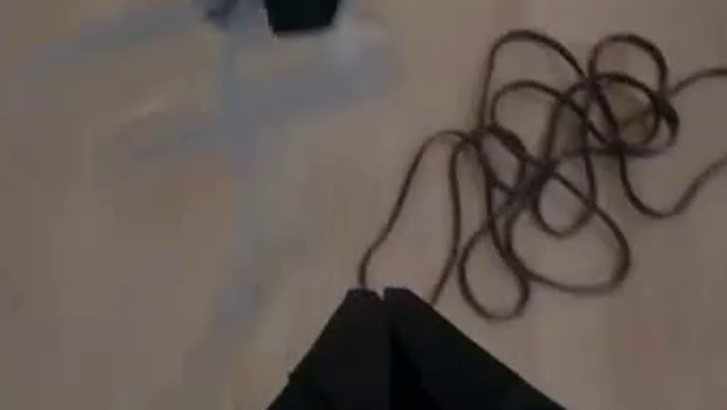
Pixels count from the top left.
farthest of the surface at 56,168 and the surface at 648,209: the surface at 648,209
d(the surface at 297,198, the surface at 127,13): 0.093 m
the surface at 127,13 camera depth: 0.251 m
